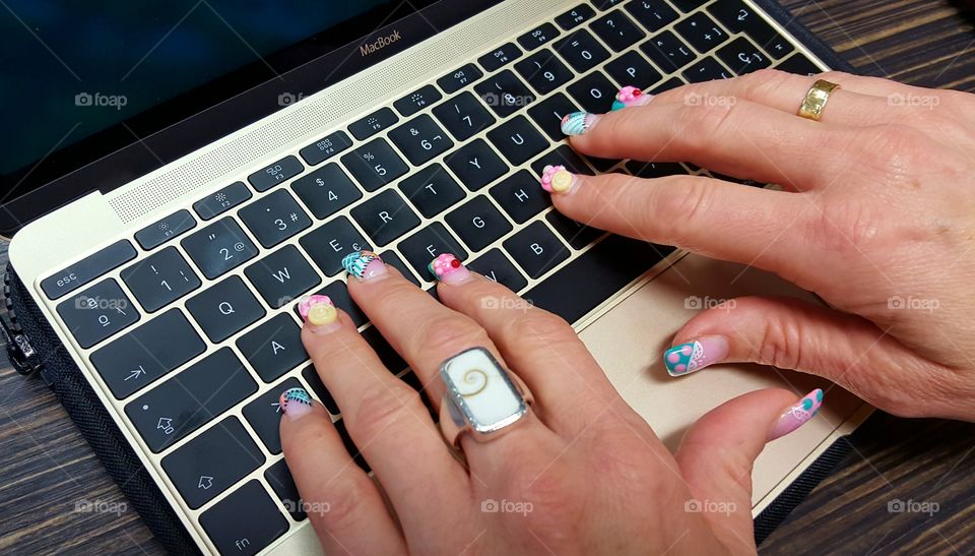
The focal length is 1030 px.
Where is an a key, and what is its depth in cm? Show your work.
Location: (190, 398)
Edges: (137, 430), (244, 368)
Size in the image = √((244 − 137)² + (430 − 368)²) = 124 px
Real size ≈ 3.1 cm
Distance = focal length × real size / size in the image = 1030 × 3.1 / 124 = 25.8 cm
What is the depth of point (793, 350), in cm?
28.5
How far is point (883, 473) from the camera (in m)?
0.303
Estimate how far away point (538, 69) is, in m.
0.323
